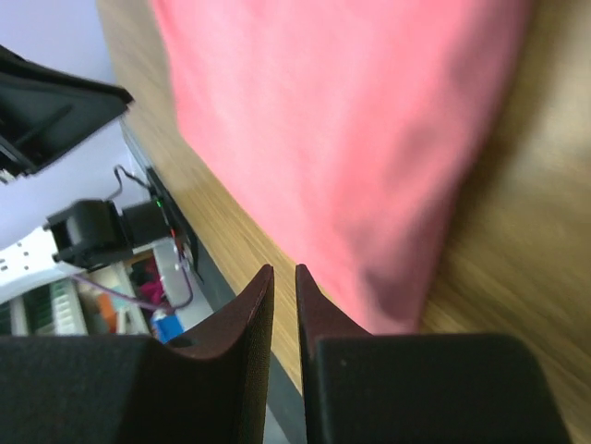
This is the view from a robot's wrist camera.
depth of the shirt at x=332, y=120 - 142 mm
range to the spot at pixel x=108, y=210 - 478 mm
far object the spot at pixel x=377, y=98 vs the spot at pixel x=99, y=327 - the spot at pixel x=99, y=327
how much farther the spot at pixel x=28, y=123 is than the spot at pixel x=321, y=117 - 111 mm
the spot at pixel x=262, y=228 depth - 237 mm
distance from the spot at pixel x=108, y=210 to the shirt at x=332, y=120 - 427 mm
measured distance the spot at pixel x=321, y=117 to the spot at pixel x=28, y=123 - 233 mm
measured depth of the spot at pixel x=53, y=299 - 2116 mm
